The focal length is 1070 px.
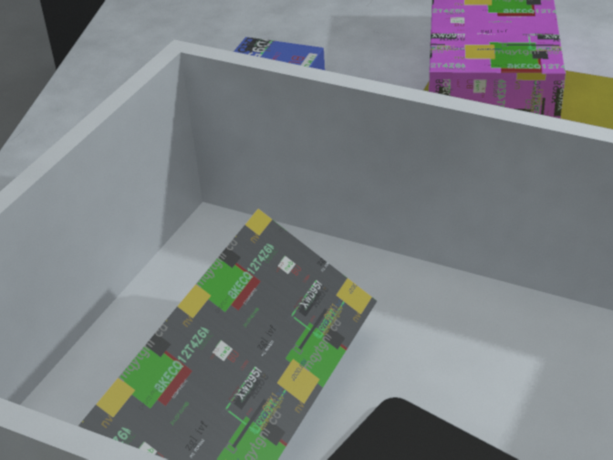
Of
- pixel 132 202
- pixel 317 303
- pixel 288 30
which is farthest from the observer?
pixel 288 30

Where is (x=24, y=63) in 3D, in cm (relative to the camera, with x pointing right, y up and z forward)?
(-60.0, 35.4, 228.9)

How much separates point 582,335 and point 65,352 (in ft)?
0.991

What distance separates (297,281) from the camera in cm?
59.0

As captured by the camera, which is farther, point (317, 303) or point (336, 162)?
point (336, 162)

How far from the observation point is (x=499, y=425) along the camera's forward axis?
1.866 ft

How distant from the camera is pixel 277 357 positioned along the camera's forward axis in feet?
1.827

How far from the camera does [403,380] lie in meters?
0.599

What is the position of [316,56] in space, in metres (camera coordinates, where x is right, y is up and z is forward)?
(0.008, 0.136, 0.839)

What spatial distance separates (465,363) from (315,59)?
32.2cm

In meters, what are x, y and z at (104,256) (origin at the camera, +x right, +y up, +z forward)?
(-0.121, -0.016, 0.642)

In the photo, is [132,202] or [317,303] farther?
[132,202]

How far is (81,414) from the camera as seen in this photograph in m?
0.593

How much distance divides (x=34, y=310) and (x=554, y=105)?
380mm

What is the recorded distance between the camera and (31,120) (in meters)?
0.839

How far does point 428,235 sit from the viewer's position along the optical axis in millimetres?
663

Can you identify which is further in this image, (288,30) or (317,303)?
(288,30)

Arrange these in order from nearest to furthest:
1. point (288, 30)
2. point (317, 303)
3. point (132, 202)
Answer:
1. point (317, 303)
2. point (132, 202)
3. point (288, 30)

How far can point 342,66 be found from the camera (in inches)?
34.53

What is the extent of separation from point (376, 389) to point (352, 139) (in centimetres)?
15.2

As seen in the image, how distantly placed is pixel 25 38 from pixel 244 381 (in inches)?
78.39

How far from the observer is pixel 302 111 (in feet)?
2.129

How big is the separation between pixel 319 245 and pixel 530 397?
0.179 meters
